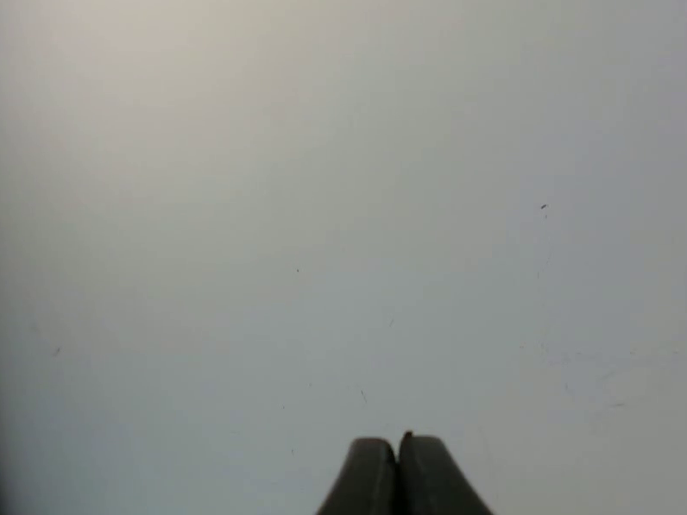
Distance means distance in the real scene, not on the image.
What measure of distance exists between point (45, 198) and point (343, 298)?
0.449m

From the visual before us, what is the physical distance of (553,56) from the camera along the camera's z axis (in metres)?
0.594

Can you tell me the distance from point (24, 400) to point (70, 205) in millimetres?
323

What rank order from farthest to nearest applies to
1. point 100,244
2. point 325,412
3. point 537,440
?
point 100,244
point 325,412
point 537,440

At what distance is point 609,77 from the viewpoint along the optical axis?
0.573m

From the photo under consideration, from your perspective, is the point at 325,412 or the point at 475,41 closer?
the point at 475,41

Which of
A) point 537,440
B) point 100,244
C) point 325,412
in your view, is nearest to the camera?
point 537,440

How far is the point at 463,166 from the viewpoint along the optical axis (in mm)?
654

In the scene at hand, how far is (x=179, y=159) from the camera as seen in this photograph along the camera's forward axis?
2.768 feet

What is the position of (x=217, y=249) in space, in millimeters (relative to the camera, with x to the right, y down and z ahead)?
(-134, -8, 837)

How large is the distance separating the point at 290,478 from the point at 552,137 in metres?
0.460

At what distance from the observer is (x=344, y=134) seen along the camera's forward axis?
28.18 inches

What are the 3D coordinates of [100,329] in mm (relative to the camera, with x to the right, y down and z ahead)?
(-301, 90, 981)

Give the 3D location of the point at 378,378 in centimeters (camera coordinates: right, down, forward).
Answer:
(3.3, 11.6, 74.5)

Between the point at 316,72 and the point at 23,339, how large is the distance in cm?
61.4

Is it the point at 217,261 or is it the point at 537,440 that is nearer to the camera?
the point at 537,440

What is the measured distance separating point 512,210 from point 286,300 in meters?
0.265

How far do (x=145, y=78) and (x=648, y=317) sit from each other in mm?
561

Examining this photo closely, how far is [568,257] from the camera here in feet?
2.014

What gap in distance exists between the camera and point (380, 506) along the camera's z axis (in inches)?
3.60

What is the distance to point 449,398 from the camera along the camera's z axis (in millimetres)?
702

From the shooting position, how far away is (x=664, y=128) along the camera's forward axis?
1.826 ft

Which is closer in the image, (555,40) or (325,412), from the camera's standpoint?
(555,40)
